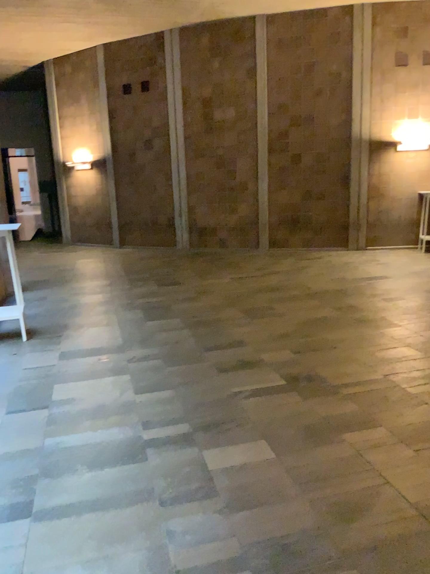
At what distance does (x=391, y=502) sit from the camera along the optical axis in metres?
2.25

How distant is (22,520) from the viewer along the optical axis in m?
2.24

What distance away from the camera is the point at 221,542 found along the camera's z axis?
2.06m

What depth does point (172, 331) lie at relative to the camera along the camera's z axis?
190 inches

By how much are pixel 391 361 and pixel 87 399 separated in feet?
7.99

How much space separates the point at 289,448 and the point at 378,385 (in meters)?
1.10

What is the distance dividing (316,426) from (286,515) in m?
0.84

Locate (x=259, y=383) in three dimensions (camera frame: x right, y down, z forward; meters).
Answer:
(0.35, 0.78, 3.62)

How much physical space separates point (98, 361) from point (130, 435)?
1332mm

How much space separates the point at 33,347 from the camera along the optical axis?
4547 millimetres

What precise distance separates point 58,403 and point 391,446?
2.25 metres

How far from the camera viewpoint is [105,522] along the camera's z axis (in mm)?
2201

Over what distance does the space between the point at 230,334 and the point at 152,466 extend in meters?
2.21

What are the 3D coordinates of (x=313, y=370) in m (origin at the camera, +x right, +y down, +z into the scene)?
(0.80, 0.72, 3.82)

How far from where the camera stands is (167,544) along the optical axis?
6.74ft

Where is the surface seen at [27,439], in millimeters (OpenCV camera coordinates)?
(-1160, 982, 2949)

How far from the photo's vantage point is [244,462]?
2621mm

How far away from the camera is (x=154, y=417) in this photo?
3.16 m
